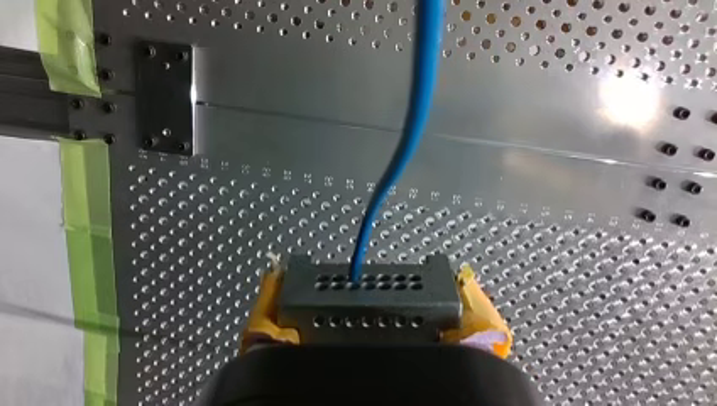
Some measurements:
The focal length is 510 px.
Please tell me whether point (x=585, y=383) or point (x=278, y=48) is farther from the camera.
Answer:
point (x=585, y=383)
Please tell me whether point (x=653, y=170) or point (x=151, y=320) is farther from the camera.
Answer:
point (x=151, y=320)
how far apart point (x=278, y=48) and point (x=186, y=170)
Use inches.
Answer:
approx. 5.7 in
Where along the depth axis is point (x=186, y=170), counting from the camera (inches)?
Answer:
approx. 19.1 in
How far into the scene is point (x=470, y=227), counting from the camera (inches)?
Answer:
approx. 18.8 in
How much distance separates the camera from point (x=699, y=173) (inches)?
Answer:
approx. 17.2 in
